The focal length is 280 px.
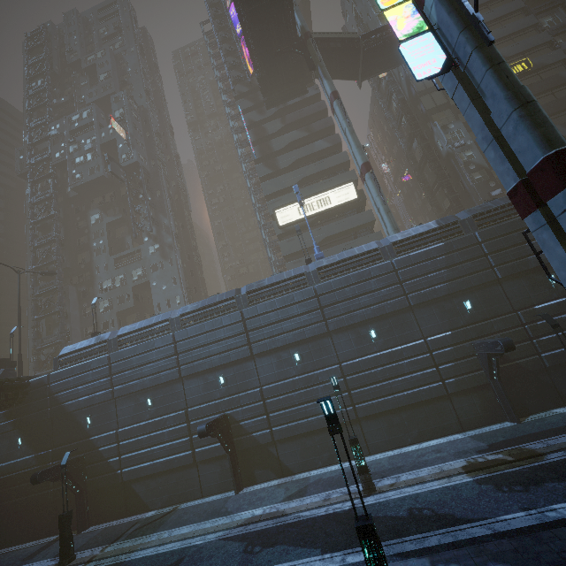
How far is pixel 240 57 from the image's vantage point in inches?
1626

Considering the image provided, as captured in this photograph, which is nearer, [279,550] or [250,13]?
[279,550]

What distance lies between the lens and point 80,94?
53906 mm

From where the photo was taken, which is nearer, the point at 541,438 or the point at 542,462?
the point at 542,462

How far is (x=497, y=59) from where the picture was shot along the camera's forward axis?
29.8 feet

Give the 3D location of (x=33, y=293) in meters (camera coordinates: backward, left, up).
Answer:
(-41.38, 36.53, -1.49)

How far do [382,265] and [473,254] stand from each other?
6.15 m

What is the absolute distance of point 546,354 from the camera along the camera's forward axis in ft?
57.9

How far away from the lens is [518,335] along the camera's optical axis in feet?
59.6

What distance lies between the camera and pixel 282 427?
19.7 metres

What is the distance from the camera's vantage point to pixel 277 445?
19.7 meters

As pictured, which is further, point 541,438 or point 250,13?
point 250,13

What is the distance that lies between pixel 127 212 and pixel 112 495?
131 ft

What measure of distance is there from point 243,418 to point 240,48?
160 feet

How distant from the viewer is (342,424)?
19141 mm

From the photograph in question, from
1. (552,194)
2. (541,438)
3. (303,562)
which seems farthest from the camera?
(541,438)

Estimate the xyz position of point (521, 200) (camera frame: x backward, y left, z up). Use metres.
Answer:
(-9.45, -7.95, 2.76)

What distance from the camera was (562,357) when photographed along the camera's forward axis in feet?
57.2

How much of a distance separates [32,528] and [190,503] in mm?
13573

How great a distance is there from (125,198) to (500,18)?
56.8 metres

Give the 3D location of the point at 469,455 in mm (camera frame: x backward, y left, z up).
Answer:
(-14508, -9543, -8863)

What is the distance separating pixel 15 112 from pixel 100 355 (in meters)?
81.2

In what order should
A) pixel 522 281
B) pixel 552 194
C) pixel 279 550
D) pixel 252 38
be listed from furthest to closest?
pixel 252 38
pixel 522 281
pixel 279 550
pixel 552 194
